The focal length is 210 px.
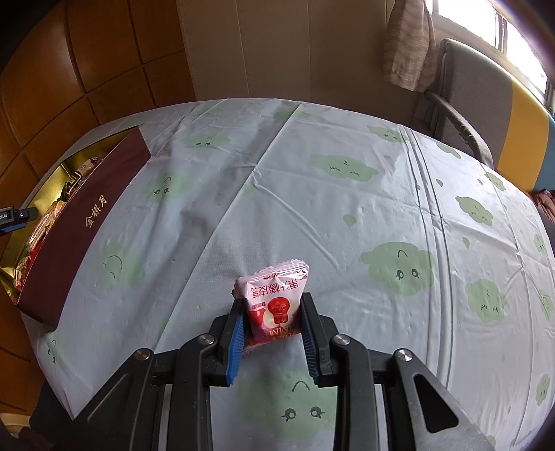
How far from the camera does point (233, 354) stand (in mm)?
74

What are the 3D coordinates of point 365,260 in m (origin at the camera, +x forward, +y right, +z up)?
(0.144, 0.066, -0.013)

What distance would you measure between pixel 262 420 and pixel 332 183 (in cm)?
19.5

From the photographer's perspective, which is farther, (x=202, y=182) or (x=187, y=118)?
(x=187, y=118)

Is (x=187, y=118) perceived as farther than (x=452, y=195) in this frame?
Yes

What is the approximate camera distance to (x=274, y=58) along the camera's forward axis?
2.828 feet

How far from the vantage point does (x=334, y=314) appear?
123 mm

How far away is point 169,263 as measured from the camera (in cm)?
15.0

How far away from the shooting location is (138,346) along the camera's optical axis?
112 mm

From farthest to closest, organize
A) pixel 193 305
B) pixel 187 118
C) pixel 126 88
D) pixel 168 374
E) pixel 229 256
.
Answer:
pixel 126 88, pixel 187 118, pixel 229 256, pixel 193 305, pixel 168 374

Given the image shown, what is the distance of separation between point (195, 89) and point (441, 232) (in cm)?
160.7

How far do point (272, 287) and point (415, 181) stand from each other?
203 mm

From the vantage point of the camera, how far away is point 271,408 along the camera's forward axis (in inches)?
3.62

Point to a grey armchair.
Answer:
[468,104]

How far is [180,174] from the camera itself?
21.4cm

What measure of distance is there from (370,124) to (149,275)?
1.129 feet

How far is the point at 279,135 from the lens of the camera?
0.24 m

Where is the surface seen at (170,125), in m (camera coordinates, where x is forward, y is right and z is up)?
(0.313, -0.185, 0.213)
